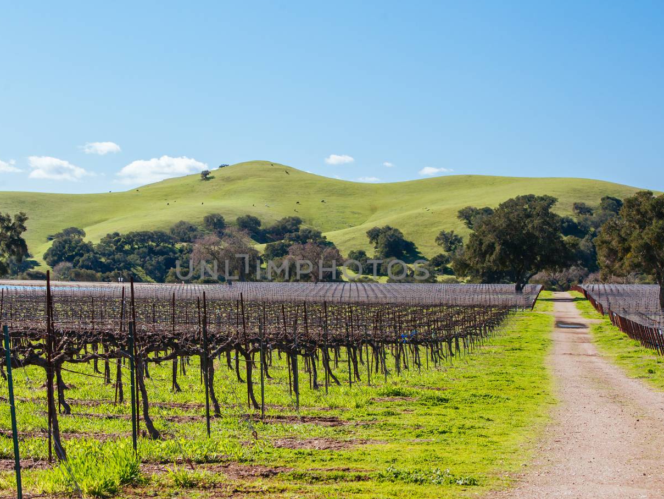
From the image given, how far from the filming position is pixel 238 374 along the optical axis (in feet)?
74.8

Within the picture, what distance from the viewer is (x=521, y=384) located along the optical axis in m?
21.0

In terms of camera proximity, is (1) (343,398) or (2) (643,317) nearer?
(1) (343,398)

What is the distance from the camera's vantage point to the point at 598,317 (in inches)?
2173

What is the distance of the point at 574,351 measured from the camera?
3256 centimetres

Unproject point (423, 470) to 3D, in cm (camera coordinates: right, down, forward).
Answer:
(126, 304, 1075)

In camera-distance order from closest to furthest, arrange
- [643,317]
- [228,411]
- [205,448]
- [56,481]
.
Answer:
[56,481], [205,448], [228,411], [643,317]

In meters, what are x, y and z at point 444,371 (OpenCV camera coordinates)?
(3.63, 3.95, 25.43)

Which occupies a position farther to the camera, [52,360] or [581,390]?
[581,390]

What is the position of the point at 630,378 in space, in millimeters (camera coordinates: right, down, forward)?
(8546, 3703, 22647)

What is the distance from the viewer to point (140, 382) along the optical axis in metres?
13.5

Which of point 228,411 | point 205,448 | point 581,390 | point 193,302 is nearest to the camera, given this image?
point 205,448

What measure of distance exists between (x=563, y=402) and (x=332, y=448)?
7447 millimetres

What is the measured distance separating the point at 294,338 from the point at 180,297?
133 feet

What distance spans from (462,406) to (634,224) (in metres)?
44.0

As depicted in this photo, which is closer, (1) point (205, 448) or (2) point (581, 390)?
(1) point (205, 448)

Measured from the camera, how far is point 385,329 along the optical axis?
114 ft

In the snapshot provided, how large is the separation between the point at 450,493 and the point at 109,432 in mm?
7034

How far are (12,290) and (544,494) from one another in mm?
66471

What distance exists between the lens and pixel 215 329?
2786cm

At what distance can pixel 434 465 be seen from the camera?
439 inches

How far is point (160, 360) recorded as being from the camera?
18619 millimetres

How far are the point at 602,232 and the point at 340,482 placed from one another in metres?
54.6
